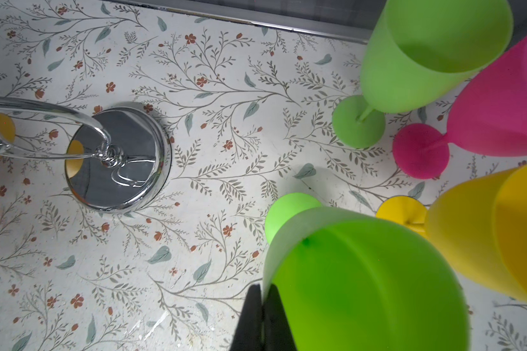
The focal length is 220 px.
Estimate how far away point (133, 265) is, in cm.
29.1
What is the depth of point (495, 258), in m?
0.12
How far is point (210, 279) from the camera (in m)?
0.28
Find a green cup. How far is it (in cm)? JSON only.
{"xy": [442, 33], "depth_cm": 18.6}
